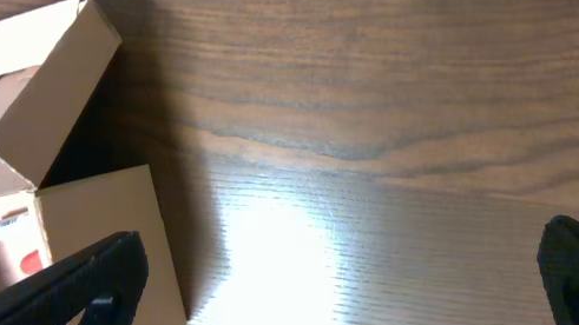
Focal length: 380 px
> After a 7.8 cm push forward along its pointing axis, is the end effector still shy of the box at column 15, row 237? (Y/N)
Y
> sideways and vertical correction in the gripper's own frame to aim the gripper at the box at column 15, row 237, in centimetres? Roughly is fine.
left: 26 cm, down: 15 cm
